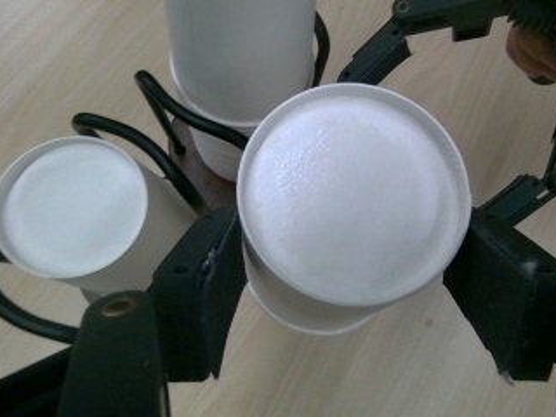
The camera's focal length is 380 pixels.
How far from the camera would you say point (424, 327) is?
28 cm from the camera.

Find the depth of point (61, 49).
The camera is 32 cm from point (61, 49).

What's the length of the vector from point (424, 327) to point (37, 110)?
About 34 cm, straight-line.

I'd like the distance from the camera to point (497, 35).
35 cm from the camera.

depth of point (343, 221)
Approximately 8 cm.

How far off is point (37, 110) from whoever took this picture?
Looks like 30 cm.

